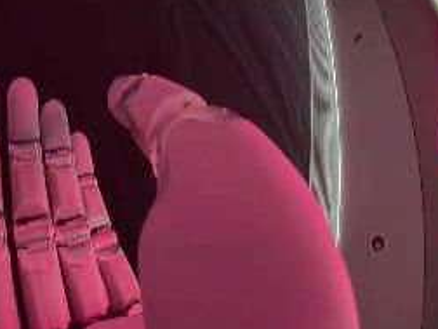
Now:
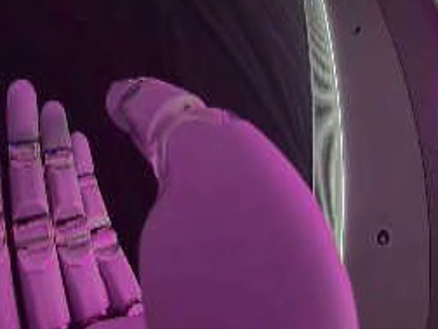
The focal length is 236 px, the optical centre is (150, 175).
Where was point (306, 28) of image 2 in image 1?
[307, 31]
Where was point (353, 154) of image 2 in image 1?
[351, 158]
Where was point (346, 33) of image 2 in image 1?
[347, 38]
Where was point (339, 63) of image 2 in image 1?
[339, 68]
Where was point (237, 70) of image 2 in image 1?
[237, 69]
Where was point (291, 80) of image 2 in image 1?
[291, 83]
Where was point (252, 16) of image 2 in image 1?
[254, 16]
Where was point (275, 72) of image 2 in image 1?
[275, 73]
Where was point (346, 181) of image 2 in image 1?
[343, 186]
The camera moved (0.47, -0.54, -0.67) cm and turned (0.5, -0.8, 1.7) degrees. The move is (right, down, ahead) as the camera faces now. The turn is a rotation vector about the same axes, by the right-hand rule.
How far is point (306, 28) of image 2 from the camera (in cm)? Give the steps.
Match in image 1: (307, 31)
Lens distortion: too large to triangulate
Depth by eye ≈ 184.9 cm
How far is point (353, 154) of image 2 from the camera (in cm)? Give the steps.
Match in image 1: (351, 158)
Lens distortion: too large to triangulate
Depth by eye ≈ 137.4 cm
